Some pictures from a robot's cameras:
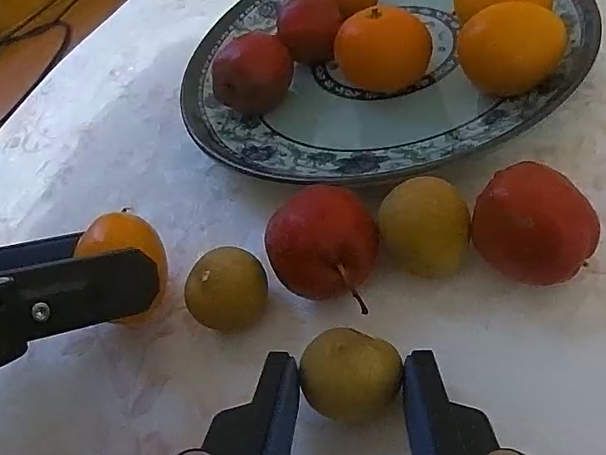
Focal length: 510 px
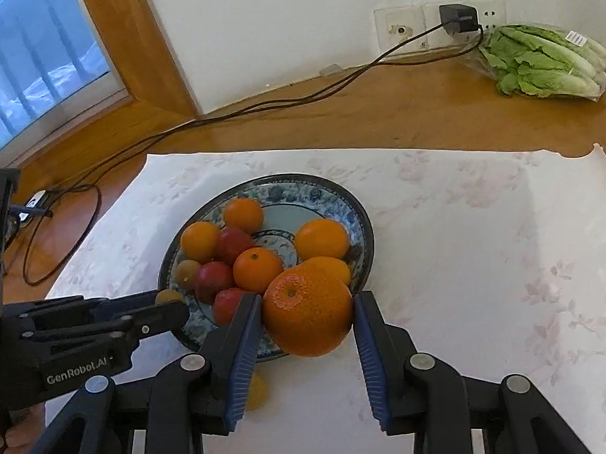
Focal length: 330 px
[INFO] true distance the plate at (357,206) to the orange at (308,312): 154 millimeters
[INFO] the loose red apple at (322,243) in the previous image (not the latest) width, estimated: 31 millimeters
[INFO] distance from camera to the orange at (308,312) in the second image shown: 108 millimeters
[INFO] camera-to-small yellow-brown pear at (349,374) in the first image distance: 115 millimeters
